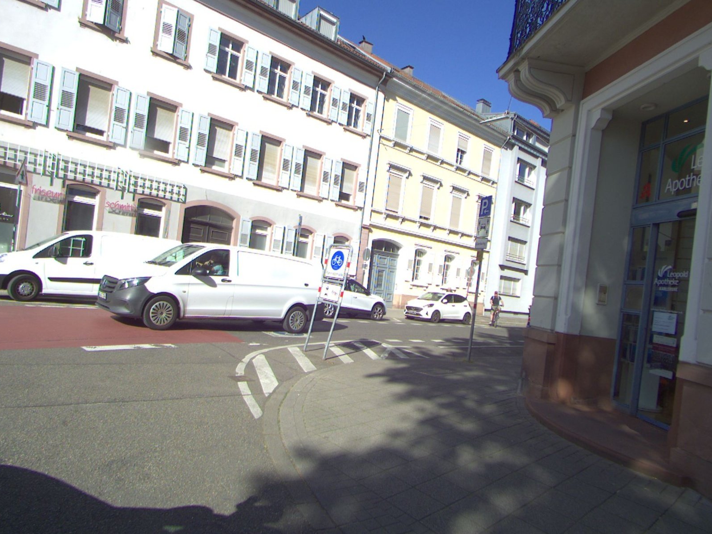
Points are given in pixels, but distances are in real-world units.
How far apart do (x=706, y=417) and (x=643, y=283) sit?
86.3 inches

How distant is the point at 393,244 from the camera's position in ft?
84.4

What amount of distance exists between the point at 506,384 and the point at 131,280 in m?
7.04

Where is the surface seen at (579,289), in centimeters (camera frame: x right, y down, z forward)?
(270, 26, 549)

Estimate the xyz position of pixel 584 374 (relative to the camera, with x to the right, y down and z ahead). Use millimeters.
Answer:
(2778, 1262, 5516)

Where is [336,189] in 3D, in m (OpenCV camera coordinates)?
(-1.02, -3.74, 22.22)

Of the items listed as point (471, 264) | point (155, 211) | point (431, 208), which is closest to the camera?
point (155, 211)

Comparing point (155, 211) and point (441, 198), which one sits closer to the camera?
point (155, 211)

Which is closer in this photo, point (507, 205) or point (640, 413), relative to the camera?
point (640, 413)

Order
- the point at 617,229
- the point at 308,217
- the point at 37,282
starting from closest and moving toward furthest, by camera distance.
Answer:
1. the point at 617,229
2. the point at 37,282
3. the point at 308,217

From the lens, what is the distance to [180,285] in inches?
343

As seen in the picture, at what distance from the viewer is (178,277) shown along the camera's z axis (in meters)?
8.74

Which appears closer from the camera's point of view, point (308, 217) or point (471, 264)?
point (308, 217)

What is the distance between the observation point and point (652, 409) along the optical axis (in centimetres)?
579

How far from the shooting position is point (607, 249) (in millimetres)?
5587

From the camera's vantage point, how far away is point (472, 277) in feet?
84.8

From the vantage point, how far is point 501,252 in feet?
105

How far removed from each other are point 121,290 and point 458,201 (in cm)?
2348

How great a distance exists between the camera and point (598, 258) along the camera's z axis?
18.3ft

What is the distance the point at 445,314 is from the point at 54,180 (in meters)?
16.8

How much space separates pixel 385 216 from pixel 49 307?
17538mm

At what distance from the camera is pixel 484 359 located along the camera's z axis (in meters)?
10.5

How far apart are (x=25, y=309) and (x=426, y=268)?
21.6 meters
